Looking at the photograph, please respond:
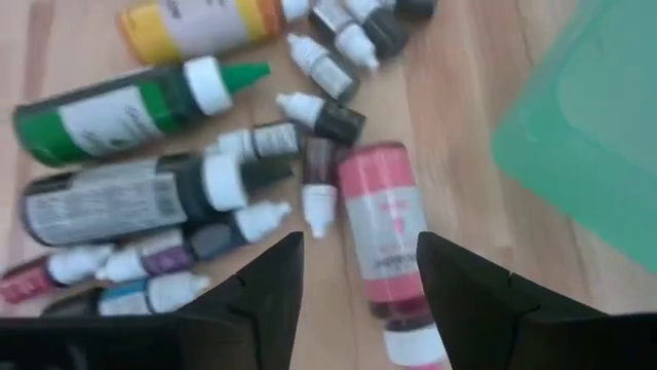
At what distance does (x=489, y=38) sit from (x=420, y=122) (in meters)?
0.07

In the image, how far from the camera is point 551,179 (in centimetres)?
15.9

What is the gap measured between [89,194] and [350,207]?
0.12 metres

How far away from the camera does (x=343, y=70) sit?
0.17m

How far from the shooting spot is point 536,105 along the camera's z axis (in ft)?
0.46

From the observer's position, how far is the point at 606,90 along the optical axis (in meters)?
0.19

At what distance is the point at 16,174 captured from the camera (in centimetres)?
18.2

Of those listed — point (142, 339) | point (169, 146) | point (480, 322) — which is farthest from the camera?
point (169, 146)

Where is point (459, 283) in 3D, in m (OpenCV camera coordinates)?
(0.031, 0.023, 0.078)

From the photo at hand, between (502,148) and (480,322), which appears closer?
(480,322)

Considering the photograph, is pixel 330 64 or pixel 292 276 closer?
pixel 292 276

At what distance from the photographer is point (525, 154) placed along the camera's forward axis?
0.512 ft

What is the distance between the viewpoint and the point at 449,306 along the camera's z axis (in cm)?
8.4

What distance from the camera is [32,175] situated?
0.18m

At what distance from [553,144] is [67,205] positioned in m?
0.21

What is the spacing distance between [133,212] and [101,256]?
0.116 ft

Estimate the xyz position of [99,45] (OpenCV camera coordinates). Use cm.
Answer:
(-13.8, -8.4, 19.7)
